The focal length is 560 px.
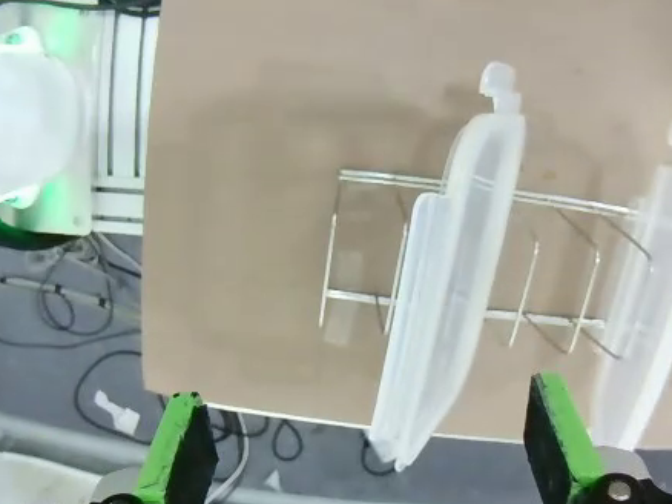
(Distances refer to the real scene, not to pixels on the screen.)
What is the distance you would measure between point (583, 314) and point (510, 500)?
4.496 feet

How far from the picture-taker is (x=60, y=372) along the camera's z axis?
57.15 inches

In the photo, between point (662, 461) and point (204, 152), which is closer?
point (204, 152)

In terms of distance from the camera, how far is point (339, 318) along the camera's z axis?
411 mm

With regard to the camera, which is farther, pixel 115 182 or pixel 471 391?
pixel 115 182

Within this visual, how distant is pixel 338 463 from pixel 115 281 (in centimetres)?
78.2

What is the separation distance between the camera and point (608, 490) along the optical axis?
0.086 m

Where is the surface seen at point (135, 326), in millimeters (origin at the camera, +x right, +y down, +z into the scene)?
(-527, 192, 1398)

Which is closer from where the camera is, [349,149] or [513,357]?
[349,149]

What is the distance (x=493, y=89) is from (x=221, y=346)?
282mm

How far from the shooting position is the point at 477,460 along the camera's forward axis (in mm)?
1490

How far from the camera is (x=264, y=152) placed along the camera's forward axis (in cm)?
37.9

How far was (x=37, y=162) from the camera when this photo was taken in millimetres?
468

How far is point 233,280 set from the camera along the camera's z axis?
40.7 centimetres

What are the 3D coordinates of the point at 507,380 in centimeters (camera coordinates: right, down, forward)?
(13.5, 10.1, 42.1)

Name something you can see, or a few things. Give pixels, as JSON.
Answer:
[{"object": "wire rack", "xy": [543, 265]}]

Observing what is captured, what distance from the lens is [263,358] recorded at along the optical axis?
16.69 inches

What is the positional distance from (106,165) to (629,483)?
1.769 ft
